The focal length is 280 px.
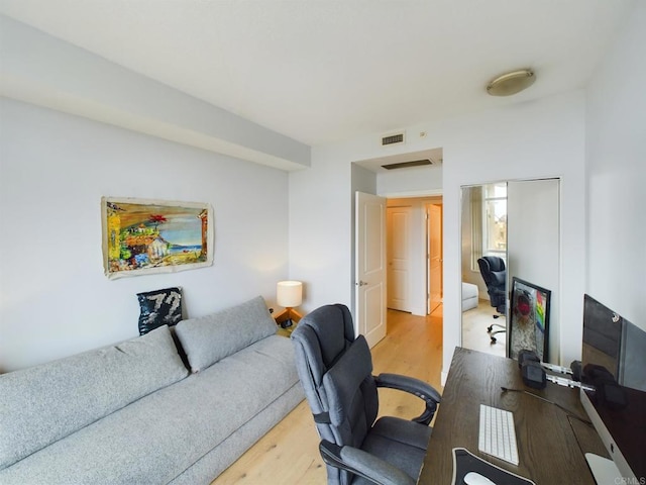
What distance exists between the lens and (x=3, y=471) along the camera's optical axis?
4.17 feet

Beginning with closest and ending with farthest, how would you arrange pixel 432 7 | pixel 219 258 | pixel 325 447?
pixel 325 447
pixel 432 7
pixel 219 258

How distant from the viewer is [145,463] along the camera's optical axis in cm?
140

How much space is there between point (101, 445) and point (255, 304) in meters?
1.57

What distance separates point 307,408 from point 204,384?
0.90m

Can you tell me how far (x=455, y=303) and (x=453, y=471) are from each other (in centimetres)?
187

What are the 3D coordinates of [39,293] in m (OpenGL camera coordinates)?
(-1.79, -0.32, -1.76)

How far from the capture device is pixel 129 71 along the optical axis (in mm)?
1803

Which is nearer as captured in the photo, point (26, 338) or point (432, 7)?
point (432, 7)

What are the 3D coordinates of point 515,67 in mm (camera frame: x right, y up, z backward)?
(1240, 1129, -1794)

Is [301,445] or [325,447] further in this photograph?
[301,445]

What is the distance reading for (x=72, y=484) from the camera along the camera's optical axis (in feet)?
4.09

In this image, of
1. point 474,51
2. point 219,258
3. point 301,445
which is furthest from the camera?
point 219,258

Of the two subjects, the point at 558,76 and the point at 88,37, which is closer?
the point at 88,37

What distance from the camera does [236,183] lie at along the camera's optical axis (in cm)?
300

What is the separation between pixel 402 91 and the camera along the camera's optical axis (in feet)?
6.89

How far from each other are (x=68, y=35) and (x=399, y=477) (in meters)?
2.58

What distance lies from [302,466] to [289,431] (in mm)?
324

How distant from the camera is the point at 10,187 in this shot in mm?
1649

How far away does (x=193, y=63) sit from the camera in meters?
1.75

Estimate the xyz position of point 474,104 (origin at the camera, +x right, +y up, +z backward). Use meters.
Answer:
(1.26, 1.14, -2.31)

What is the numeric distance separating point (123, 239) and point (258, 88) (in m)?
1.53

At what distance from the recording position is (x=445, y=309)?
2629 millimetres
